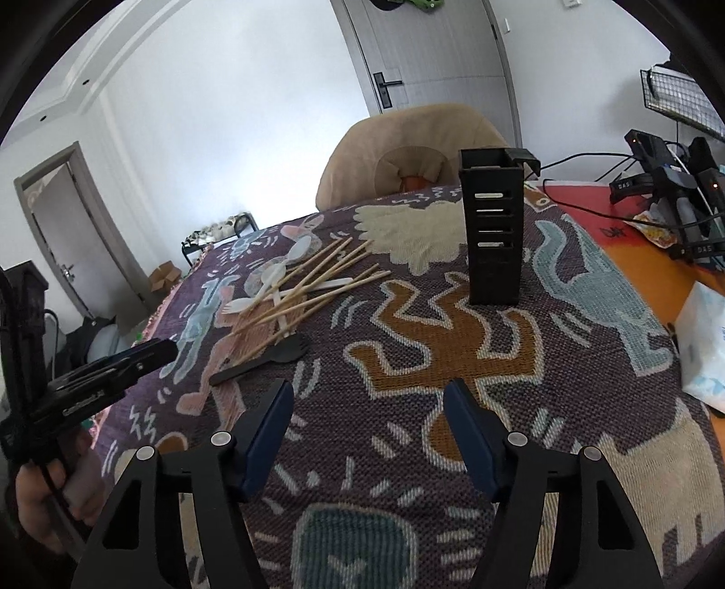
- What's the z-distance of the surface at (357, 432) from the camera in mm? Roughly is fine.
= 182
- What's the camera's distance to the surface at (311, 143) in mm? Roughly is fine.
= 1480
- Please tell me whether the surface at (514, 163) or the surface at (437, 543) is farther from the camera.
= surface at (514, 163)
